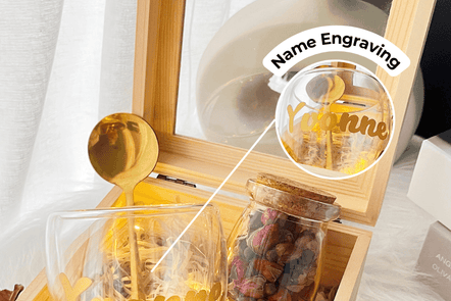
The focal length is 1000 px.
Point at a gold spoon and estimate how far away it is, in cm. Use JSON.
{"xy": [124, 162], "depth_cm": 55.4}
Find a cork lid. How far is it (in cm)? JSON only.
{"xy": [295, 188], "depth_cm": 51.2}
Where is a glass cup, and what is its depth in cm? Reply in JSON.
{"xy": [138, 285], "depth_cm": 48.3}
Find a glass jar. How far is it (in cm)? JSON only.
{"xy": [278, 255], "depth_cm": 51.9}
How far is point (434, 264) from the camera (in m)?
0.651
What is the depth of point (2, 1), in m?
0.610
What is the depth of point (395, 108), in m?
0.521
